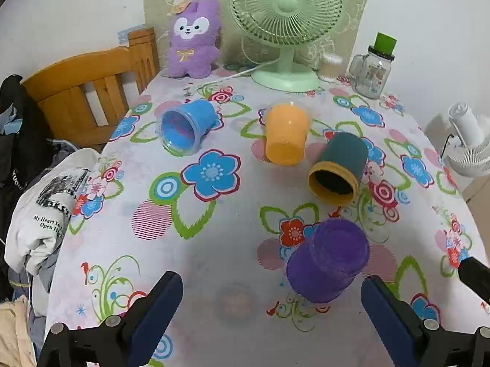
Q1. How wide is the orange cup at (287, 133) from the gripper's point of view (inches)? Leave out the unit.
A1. 2.4

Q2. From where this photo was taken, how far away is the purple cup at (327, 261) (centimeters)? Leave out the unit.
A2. 17.1

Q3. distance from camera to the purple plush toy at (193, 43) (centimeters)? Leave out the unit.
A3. 40.8

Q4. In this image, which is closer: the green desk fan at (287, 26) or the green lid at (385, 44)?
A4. green desk fan

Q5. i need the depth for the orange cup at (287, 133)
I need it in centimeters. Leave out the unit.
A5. 29.4

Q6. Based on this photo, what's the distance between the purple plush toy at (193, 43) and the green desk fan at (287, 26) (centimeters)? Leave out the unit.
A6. 23.9

